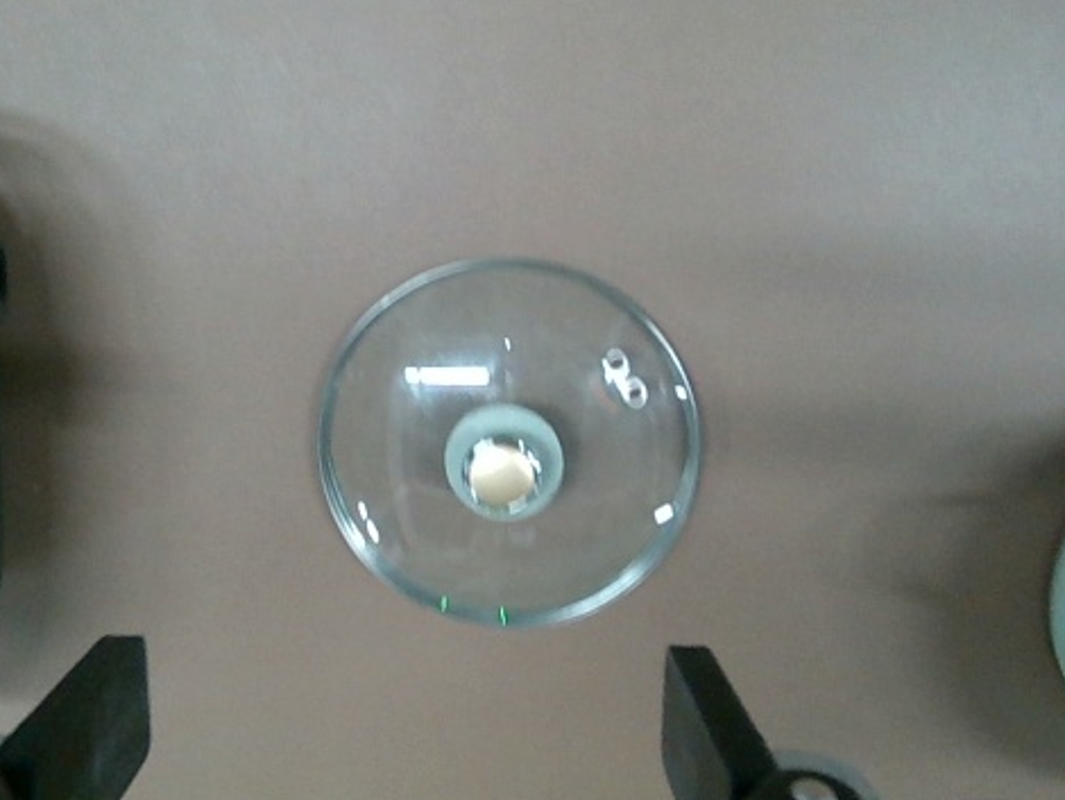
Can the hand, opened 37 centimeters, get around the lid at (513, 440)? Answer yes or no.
yes
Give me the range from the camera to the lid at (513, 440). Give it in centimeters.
52.2 centimeters
